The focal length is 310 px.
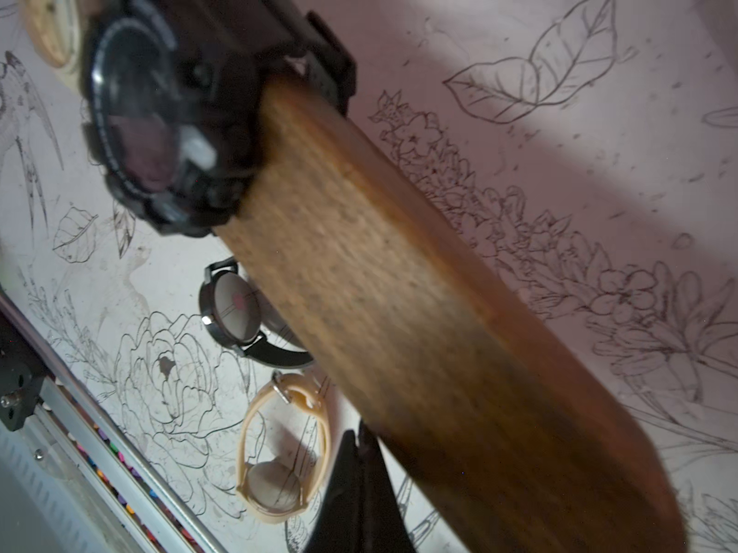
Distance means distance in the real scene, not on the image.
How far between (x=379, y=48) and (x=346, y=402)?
6.81 inches

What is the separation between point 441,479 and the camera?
0.078m

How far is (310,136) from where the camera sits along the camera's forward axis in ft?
0.238

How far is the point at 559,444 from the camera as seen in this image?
2.51 inches

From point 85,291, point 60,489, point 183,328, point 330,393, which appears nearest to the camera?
point 330,393

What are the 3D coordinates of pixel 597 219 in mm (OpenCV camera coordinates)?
(94, -22, 132)

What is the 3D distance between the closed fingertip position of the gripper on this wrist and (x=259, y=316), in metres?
0.110

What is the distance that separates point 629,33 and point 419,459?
0.164m

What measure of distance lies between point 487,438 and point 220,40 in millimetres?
99

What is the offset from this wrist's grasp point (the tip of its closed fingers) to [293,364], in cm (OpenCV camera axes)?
(-3.6, -0.7, 6.2)

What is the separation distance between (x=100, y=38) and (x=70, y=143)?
22.2cm

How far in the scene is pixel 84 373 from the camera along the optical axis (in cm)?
24.1

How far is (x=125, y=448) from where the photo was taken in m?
0.233

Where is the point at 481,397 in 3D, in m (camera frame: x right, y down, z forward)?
(0.024, 0.024, 0.069)

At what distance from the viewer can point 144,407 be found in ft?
0.734

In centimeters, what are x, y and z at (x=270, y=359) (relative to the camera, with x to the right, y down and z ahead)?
(-5.2, 4.0, 16.1)

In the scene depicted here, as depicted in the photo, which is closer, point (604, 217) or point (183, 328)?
point (604, 217)

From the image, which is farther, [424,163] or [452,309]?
[424,163]

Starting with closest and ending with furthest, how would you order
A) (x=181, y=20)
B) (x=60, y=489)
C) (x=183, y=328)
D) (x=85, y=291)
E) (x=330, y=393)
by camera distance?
(x=181, y=20)
(x=330, y=393)
(x=183, y=328)
(x=85, y=291)
(x=60, y=489)

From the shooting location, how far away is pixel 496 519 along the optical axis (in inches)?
2.91

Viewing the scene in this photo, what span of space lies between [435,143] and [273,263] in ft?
0.331

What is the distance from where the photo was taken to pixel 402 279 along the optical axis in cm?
7.1

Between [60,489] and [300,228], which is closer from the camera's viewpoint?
[300,228]

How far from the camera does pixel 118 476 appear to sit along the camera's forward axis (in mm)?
238

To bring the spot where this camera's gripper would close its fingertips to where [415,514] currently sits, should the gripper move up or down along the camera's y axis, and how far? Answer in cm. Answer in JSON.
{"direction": "down", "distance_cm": 7.0}

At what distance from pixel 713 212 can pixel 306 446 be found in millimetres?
214

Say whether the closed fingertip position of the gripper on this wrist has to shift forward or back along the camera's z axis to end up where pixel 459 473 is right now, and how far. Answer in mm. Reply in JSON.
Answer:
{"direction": "back", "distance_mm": 20}
